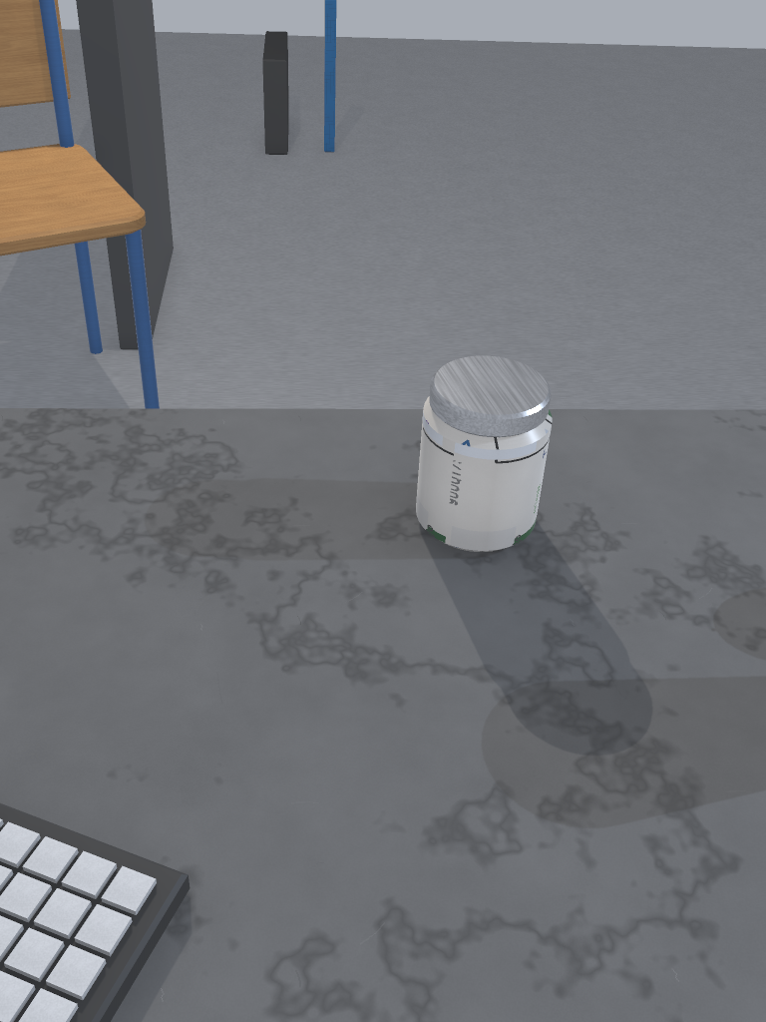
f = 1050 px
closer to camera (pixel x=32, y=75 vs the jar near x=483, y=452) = jar near x=483, y=452
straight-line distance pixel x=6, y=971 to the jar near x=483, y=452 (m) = 0.3
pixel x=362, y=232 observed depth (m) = 2.9
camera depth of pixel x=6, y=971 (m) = 0.4
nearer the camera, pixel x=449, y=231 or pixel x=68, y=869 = pixel x=68, y=869
